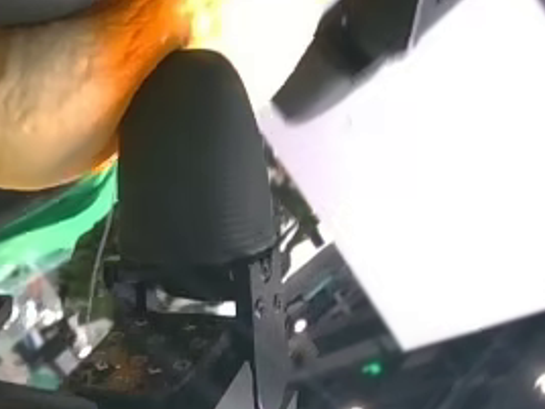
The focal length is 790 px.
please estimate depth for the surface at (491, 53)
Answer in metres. Estimated at 2.264 m.
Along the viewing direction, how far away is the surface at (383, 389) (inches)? Around 209.4 in.
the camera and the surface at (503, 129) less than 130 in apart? yes
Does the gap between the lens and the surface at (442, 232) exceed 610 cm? no
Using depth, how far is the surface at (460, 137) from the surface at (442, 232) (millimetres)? Best guess: 342 mm.
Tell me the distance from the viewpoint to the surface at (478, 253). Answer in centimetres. It's roughly 255.3 cm from the lens.
